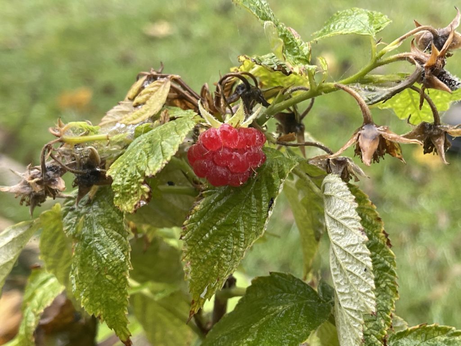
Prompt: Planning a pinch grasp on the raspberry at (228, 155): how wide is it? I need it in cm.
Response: The estimated width of the raspberry at (228, 155) is 1.8 centimetres.

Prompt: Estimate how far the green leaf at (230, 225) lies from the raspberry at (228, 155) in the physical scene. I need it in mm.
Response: Measured point to point, the raspberry at (228, 155) and the green leaf at (230, 225) are 17 millimetres apart.

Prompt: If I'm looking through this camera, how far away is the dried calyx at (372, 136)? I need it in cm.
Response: Seen from the camera, the dried calyx at (372, 136) lies at a depth of 16.8 centimetres.

